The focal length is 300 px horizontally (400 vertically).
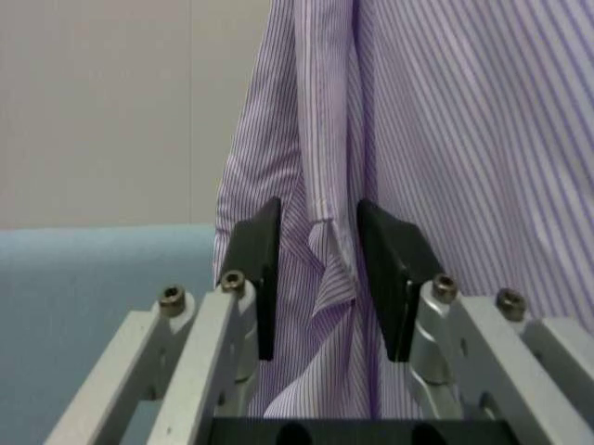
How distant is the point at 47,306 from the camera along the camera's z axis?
464 millimetres

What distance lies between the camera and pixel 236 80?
62.3 cm

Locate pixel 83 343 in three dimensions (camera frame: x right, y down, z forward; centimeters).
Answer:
(-34.0, 14.5, 48.4)

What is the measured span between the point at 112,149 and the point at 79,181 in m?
0.068

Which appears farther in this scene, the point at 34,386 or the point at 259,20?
the point at 259,20

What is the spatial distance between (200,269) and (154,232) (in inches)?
3.74

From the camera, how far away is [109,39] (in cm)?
52.9

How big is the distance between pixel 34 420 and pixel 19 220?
0.240 meters

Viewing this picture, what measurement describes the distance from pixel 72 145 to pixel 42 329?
23.2 cm

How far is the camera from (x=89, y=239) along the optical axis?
50.4cm

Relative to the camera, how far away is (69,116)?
51.0 cm

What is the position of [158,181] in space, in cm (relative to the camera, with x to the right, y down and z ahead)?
(-25.7, -6.2, 57.1)

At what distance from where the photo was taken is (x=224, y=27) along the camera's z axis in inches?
24.01

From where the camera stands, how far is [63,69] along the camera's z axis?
0.504 meters

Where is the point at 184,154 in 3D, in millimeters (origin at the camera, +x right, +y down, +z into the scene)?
(-213, -103, 588)

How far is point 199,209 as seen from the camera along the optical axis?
601 mm

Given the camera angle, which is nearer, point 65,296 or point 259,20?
point 65,296

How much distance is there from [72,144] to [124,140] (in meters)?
0.080

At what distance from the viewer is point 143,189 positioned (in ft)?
1.841

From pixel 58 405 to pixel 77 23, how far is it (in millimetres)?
476
